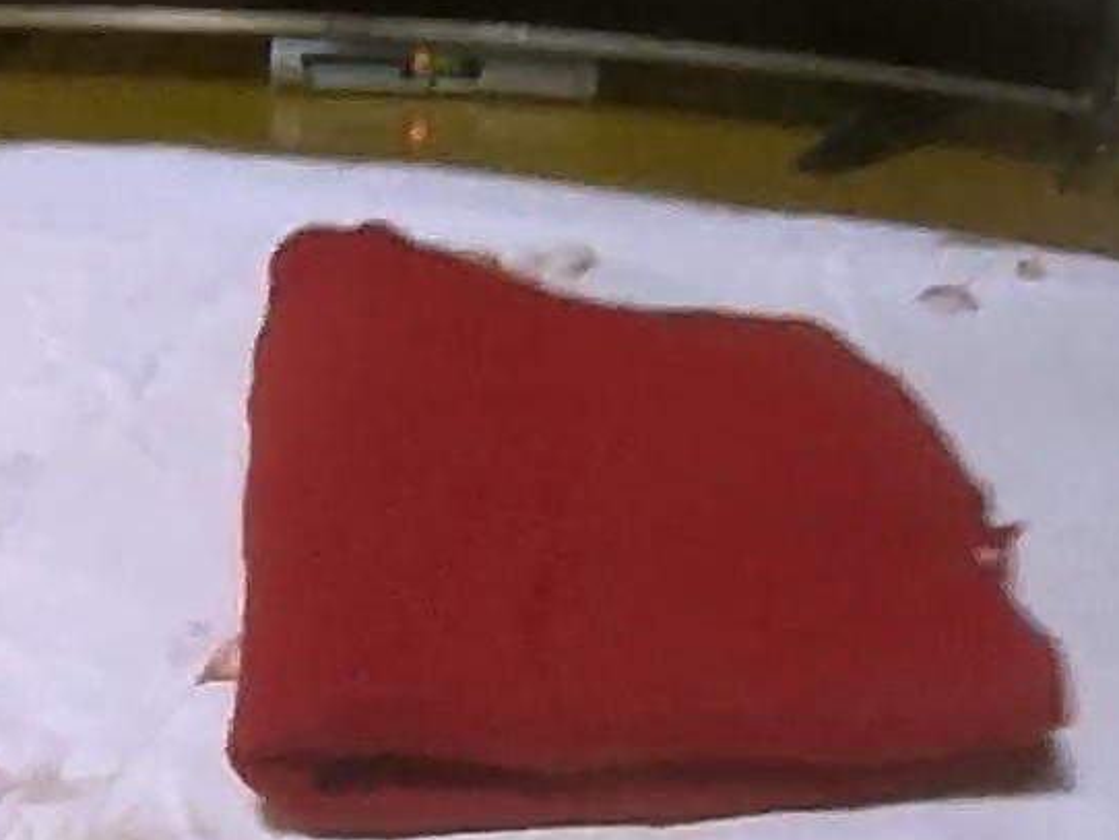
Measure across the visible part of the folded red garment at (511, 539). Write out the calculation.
Real span: about 24.9 cm
Opposite edges: (242, 524), (1012, 567)
Span in pixels = sqrt((1012 - 242)^2 + (567 - 524)^2) = 771 px
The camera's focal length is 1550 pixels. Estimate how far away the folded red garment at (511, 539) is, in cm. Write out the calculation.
Distance from the camera = focal length * real span / span in pixels = 1550 * 24.9 / 771 = 50.1 cm
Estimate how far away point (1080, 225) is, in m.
1.14
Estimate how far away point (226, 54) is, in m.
1.25
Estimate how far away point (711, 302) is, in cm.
70.5
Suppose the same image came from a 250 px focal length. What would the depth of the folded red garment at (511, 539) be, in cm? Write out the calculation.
Distance from the camera = focal length * real span / span in pixels = 250 * 24.9 / 771 = 8.1 cm
